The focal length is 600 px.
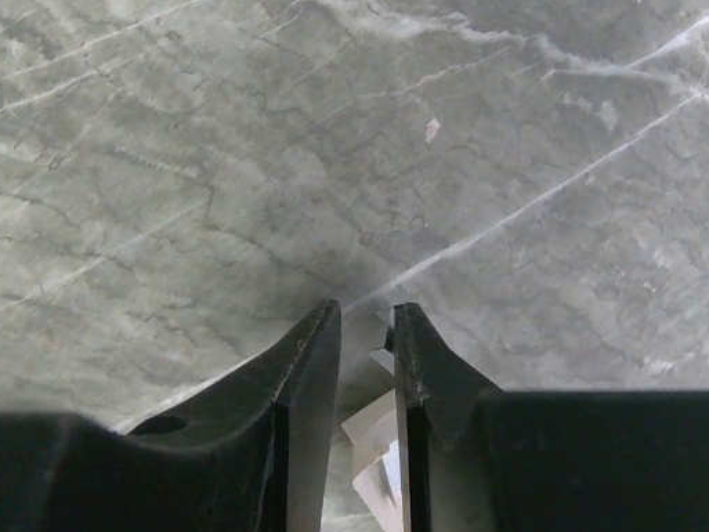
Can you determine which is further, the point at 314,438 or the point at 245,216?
the point at 245,216

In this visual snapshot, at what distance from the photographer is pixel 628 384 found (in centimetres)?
21.4

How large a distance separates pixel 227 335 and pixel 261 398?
2.45 inches

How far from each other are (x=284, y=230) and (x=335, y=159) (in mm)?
20

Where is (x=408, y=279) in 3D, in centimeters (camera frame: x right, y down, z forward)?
(1.4, 0.3, 15.9)

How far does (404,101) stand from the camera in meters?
0.14

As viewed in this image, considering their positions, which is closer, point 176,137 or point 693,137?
point 176,137

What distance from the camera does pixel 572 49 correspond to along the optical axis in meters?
0.15

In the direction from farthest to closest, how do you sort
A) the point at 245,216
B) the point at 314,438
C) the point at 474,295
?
the point at 474,295 > the point at 245,216 > the point at 314,438

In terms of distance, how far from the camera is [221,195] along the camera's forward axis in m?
0.13

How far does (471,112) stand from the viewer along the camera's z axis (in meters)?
0.14

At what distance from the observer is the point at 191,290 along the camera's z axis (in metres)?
0.14

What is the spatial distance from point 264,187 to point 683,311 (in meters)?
0.16

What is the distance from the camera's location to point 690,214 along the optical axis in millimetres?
189

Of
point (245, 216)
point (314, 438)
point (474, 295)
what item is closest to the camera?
point (314, 438)

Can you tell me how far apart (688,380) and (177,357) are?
0.629 feet

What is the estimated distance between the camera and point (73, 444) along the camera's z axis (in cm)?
3.5

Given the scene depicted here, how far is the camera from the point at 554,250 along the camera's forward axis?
174 millimetres

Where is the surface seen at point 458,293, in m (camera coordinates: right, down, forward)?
(0.029, 0.008, 0.167)

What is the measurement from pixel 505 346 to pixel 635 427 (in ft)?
0.51

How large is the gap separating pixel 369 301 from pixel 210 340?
4.1 centimetres

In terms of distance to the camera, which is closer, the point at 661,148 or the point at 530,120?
the point at 530,120

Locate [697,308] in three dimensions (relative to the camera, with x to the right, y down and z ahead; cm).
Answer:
(12.4, 1.6, 21.1)
